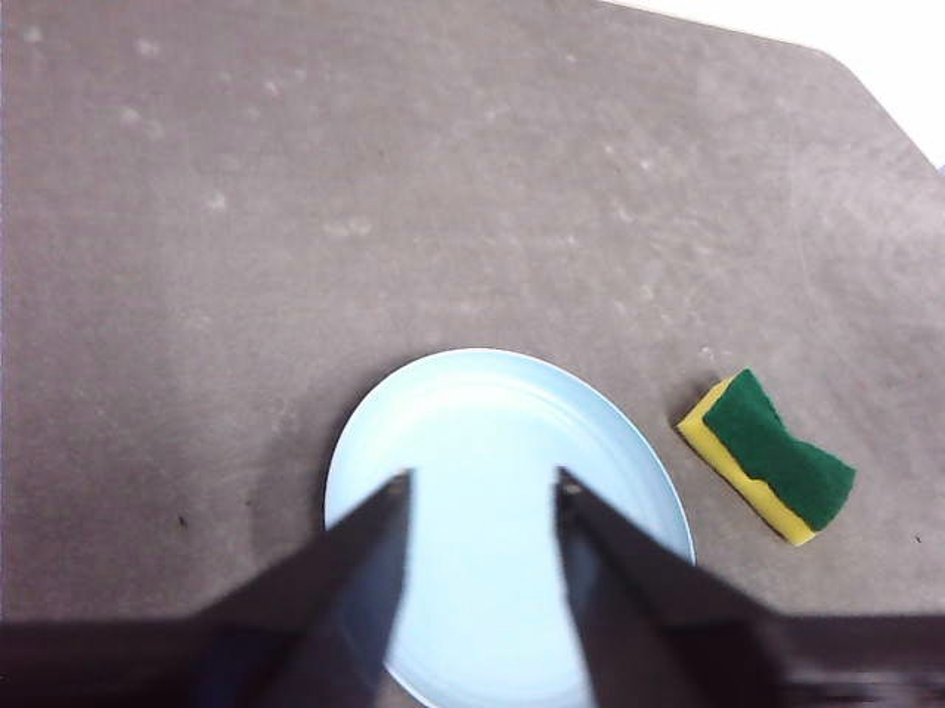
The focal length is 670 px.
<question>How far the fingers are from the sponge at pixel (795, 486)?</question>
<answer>roughly 0.366 m</answer>
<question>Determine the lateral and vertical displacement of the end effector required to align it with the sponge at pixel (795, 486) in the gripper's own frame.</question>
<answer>right: 0.200 m, down: 0.159 m</answer>
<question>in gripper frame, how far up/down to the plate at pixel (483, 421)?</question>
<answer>down: 0.100 m</answer>
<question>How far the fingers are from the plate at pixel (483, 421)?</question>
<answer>roughly 0.256 m</answer>
